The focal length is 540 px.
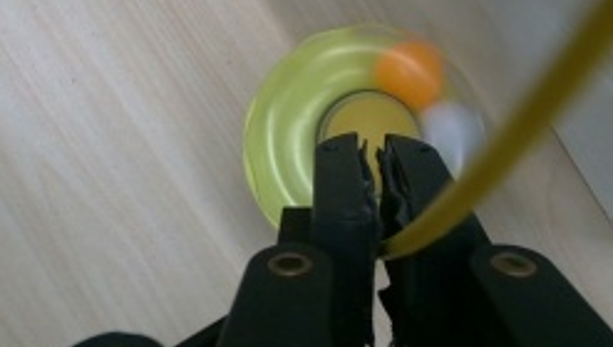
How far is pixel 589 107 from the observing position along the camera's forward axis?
20.3cm

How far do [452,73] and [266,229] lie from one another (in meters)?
0.108

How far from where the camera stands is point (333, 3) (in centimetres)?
23.5

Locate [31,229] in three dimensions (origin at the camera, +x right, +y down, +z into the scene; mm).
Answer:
(-116, 23, 233)

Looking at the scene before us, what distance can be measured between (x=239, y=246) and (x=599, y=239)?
0.166m

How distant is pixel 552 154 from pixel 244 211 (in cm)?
14.2

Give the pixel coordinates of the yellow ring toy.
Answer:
(296, 115)

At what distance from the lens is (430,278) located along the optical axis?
0.080m

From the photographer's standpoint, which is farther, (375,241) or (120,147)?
(120,147)

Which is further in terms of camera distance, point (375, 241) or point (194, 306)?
point (194, 306)

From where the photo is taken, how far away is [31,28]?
22.9cm

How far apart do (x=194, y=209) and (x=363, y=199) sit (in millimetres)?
158

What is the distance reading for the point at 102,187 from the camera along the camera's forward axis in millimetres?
234

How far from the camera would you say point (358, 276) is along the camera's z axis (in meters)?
0.083

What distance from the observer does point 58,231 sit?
0.767 feet

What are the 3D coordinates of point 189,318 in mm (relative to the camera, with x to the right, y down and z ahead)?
(-50, 62, 238)

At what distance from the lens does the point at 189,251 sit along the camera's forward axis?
237 millimetres

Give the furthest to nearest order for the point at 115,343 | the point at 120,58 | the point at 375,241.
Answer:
the point at 120,58, the point at 375,241, the point at 115,343
